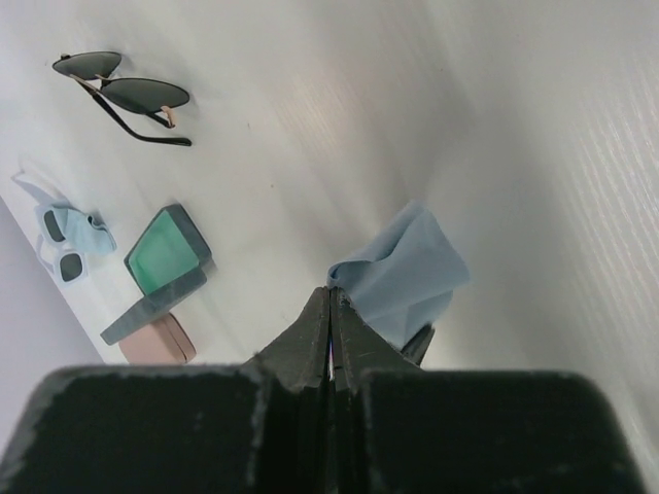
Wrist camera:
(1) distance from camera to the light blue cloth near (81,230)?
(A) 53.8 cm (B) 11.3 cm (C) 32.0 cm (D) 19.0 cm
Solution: (A)
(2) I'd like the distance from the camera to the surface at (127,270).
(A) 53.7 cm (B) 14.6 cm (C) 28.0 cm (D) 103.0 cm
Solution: (A)
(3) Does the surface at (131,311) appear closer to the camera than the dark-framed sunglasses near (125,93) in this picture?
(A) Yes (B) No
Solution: (B)
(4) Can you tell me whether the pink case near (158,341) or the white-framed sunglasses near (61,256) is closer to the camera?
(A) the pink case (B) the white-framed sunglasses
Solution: (A)
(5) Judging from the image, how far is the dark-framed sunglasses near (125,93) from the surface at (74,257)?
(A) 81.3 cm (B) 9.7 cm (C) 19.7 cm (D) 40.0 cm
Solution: (D)
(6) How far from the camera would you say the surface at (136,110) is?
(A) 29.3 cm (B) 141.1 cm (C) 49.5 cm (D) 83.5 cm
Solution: (A)
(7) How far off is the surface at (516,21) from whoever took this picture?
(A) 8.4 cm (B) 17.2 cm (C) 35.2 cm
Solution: (B)
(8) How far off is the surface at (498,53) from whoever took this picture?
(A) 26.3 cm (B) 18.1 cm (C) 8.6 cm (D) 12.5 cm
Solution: (B)
